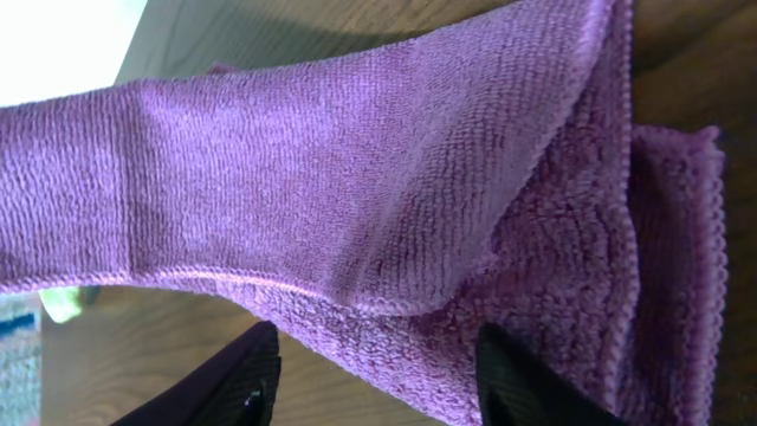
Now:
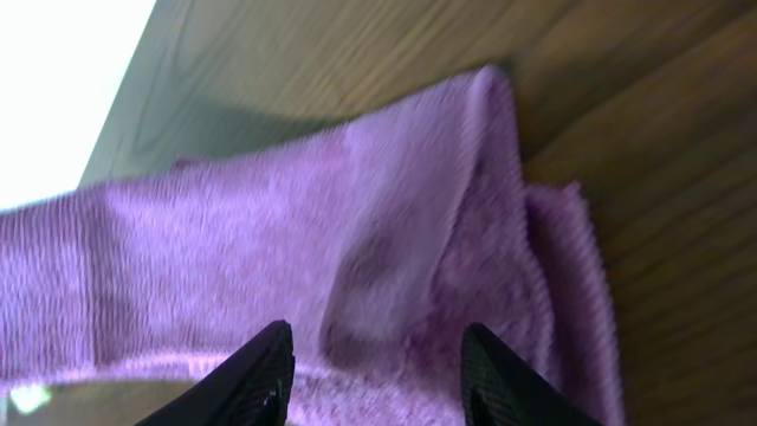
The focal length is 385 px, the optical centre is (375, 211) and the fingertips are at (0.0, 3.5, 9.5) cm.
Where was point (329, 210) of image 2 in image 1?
[384, 135]
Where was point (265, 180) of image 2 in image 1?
[314, 96]
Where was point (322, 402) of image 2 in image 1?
[361, 338]
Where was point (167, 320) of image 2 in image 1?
[201, 235]
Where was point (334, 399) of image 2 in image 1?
[374, 337]
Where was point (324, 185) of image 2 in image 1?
[381, 107]
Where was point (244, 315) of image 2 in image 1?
[281, 240]
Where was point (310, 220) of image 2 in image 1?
[361, 145]
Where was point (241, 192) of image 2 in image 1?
[287, 108]
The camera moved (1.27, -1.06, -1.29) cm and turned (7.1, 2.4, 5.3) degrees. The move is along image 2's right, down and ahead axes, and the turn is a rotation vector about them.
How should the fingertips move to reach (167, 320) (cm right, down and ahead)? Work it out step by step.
Match in image 1: (201, 235)
Lens distortion: small
With the camera's turn undone = (201, 235) rotated by (-7.1, -2.4, -5.3) degrees = (183, 302)
Shift in y = 302 - 320 = -18 px
Pixels from centre = 302 - 211 = 91 px
Depth = (focal length * move down - pixels from centre * move ahead) / shift = (385 * (-1.06) - 91 * (-1.29)) / (-18) = (-408.1 - (-117.39)) / (-18) = -290.71 / (-18) = 16.2 cm
Right of the camera = (x - centre x) * depth / focal length = (167 - 375) * 16.2 / 385 = -8.8 cm
Down from the camera = (y - centre y) * depth / focal length = (320 - 211) * 16.2 / 385 = 4.6 cm
Offset = (right, down, depth) - fingertips = (-8.8, 4.6, 16.2) - (0.0, 3.5, 9.5) = (-8.8, 1.1, 6.7) cm
Between the fingers? no
